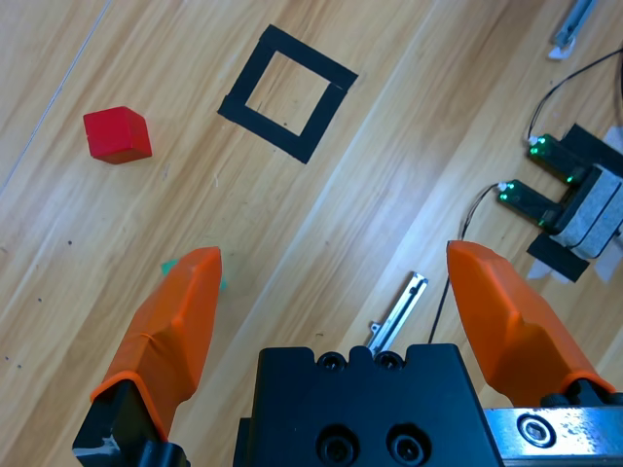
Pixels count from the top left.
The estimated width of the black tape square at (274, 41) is 0.10 meters.
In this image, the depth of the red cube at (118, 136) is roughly 0.34 meters.
